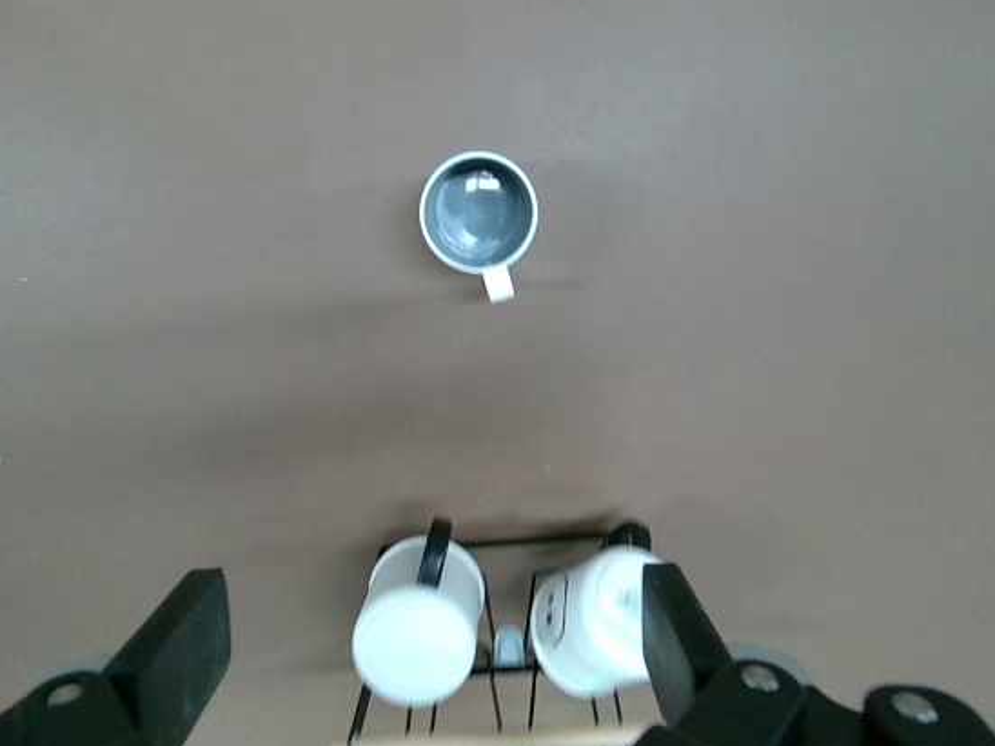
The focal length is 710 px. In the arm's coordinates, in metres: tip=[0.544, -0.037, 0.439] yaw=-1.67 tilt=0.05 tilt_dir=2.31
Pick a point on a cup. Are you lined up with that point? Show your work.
Cup: pixel (414, 636)
Spot straight below the gripper: (482, 312)
Error right in the picture ≈ -0.045 m
Error up in the picture ≈ -0.205 m
Picture right, in the arm's axes = (cos(yaw), sin(yaw)) = (cos(-1.67), sin(-1.67)) = (-0.099, -0.995)
Picture up, in the arm's axes = (-sin(yaw), cos(yaw)) = (0.995, -0.099)
Move = error right × picture right + error up × picture up = -0.045 × (-0.099, -0.995) + (-0.205) × (0.995, -0.099) = (-0.200, 0.065) m
New position = tip + move = (0.544, -0.037) + (-0.200, 0.065) = (0.344, 0.028) m
Distance to move = √((-0.200)² + 0.065²) = 0.210 m
Lined up (within 0.02 m)? 0.210 ≥ 0.02, so no
